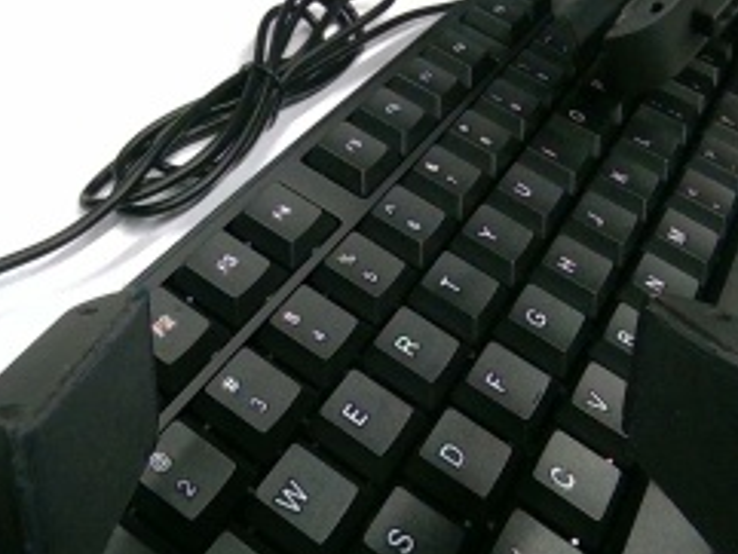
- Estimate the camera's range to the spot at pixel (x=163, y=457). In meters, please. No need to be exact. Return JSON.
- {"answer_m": 0.11}
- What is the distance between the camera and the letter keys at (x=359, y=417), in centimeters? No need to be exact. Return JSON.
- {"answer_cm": 12}
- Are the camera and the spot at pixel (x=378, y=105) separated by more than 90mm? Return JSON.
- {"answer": true}
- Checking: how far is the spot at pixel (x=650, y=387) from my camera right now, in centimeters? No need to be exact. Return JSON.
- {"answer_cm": 9}
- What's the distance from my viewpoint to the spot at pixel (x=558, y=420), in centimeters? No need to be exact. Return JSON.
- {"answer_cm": 13}
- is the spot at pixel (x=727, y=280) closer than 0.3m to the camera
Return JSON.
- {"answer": true}
